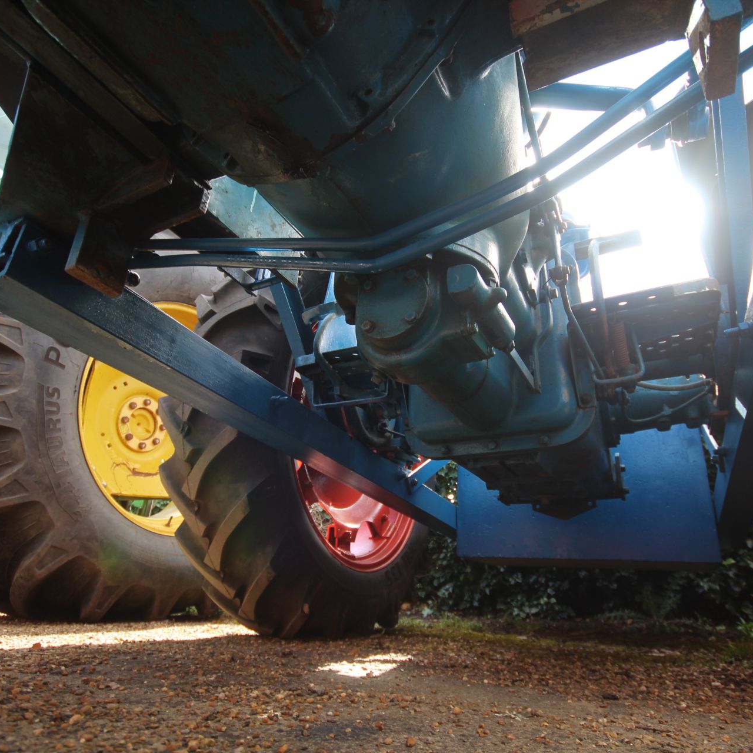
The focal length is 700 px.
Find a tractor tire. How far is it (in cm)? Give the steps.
Position in the image: (270, 507)
Edges: (199, 300), (328, 636)
Apparent size = √((328 - 199)² + (636 - 300)²) = 360 px
Real size ≈ 97.9 cm
Depth = focal length × real size / apparent size = 700 × 97.9 / 360 = 190.4 cm
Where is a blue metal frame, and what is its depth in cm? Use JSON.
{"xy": [192, 372], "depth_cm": 137.1}
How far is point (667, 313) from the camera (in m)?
1.64
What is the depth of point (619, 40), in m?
1.04
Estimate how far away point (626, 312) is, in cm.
167.2
